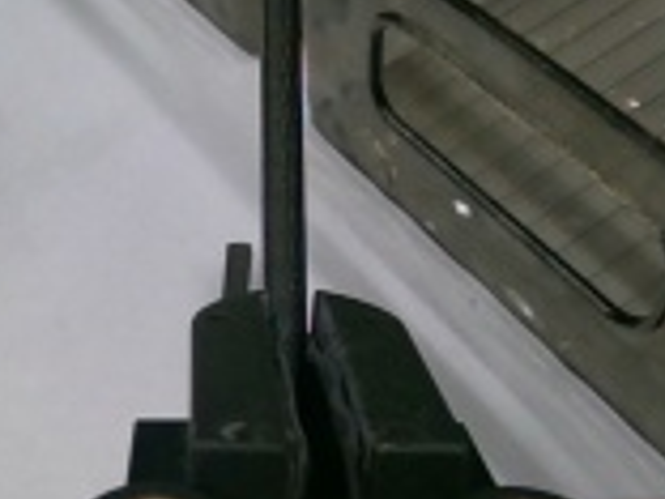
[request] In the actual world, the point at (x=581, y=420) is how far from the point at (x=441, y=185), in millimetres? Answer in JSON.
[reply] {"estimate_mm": 62}
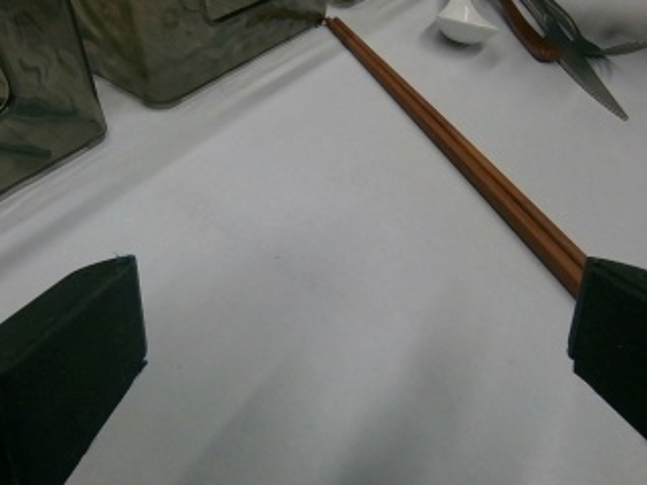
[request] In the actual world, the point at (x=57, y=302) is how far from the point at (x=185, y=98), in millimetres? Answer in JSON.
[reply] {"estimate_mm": 179}
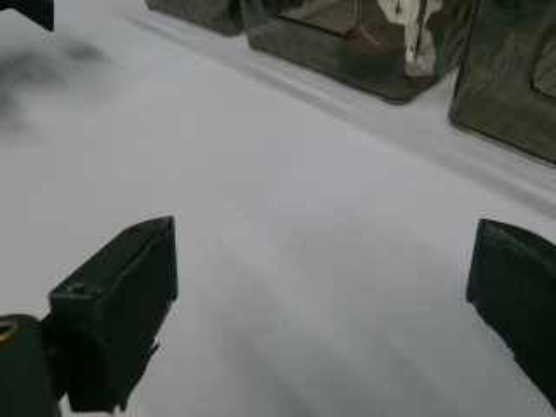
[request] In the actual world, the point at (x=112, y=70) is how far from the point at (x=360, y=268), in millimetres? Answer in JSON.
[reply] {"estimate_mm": 268}
